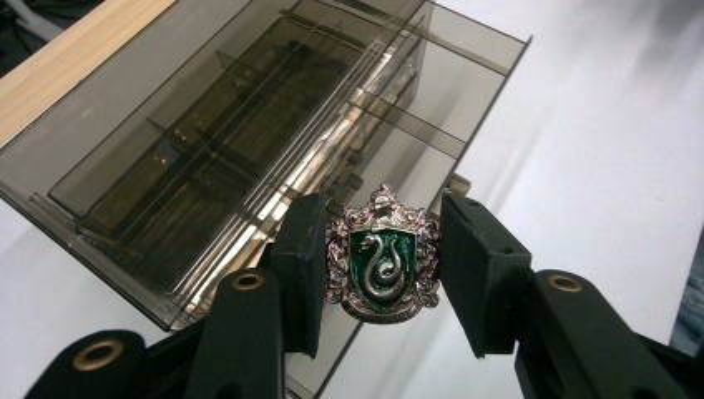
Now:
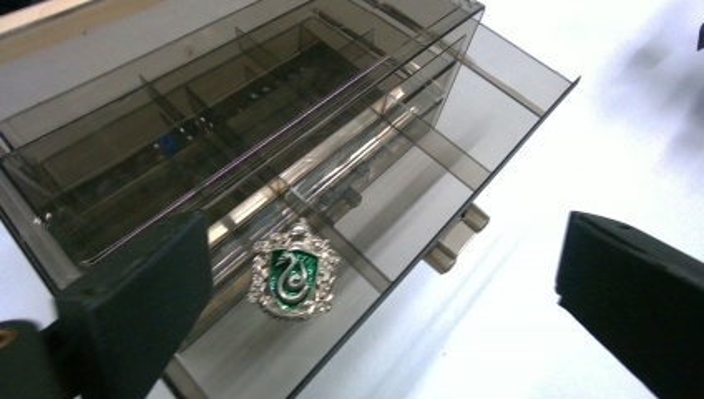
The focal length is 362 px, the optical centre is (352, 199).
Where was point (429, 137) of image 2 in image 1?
[403, 119]
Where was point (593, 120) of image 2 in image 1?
[562, 54]
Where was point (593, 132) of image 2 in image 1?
[563, 66]
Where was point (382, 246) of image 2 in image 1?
hidden
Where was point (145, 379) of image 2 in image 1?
on the gripper
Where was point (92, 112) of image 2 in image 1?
[116, 159]
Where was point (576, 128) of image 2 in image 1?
[547, 66]
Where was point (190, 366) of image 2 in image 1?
hidden
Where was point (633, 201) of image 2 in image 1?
[608, 126]
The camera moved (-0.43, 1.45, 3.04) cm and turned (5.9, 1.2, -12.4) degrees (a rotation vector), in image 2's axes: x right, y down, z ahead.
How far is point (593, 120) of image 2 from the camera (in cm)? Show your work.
In image 1: (562, 54)
Lens distortion: small
With the camera's turn undone = (562, 54) rotated by (-5.9, -1.2, 12.4) degrees = (567, 142)
Shift in x = 567 − 593 = -26 px
Pixels from centre = 567 − 352 = 215 px
Depth = (focal length × move right − pixels from centre × move ahead) / shift = (362 × (-0.43) − 215 × 3.04) / (-26) = (-155.66 − 653.6) / (-26) = -809.26 / (-26) = 31.1 cm
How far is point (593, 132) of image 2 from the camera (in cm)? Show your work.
In image 1: (563, 66)
Lens distortion: small
With the camera's turn undone = (563, 66) rotated by (-5.9, -1.2, 12.4) degrees = (567, 153)
Shift in x = 567 − 593 = -26 px
Pixels from centre = 567 − 352 = 215 px
Depth = (focal length × move right − pixels from centre × move ahead) / shift = (362 × (-0.43) − 215 × 3.04) / (-26) = (-155.66 − 653.6) / (-26) = -809.26 / (-26) = 31.1 cm
